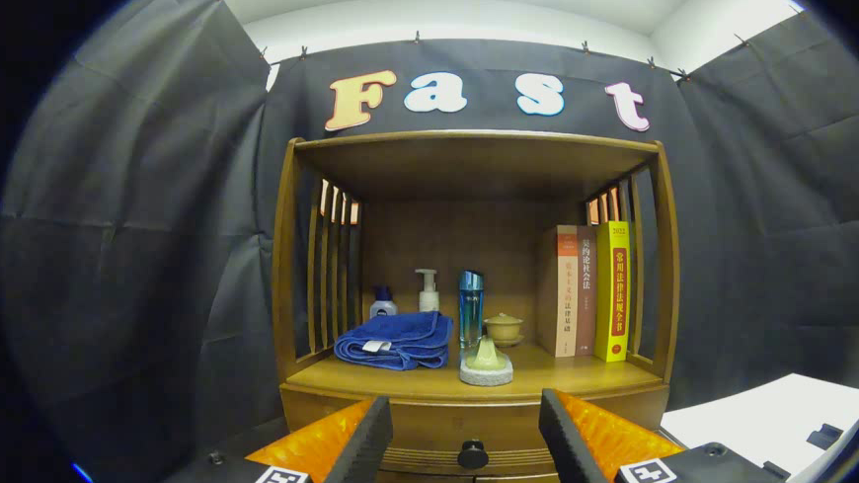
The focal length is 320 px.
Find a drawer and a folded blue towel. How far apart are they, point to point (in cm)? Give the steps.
Drawer: at (468, 450), depth ~ 33.8 cm
Folded blue towel: at (394, 341), depth ~ 52.0 cm
Difference across the image ~ 16.7 cm
Depth difference = 52.0 - 33.8 = 18.2 cm
Distance = sqrt(difference across the image**2 + depth difference**2) = sqrt(16.7**2 + 18.2**2) = 24.7 cm
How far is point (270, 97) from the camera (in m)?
1.111
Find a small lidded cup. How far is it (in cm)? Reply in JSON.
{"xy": [504, 328], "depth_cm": 66.6}
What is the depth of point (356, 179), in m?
0.590
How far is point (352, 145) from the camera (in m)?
0.436
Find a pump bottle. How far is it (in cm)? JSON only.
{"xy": [428, 289], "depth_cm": 73.3}
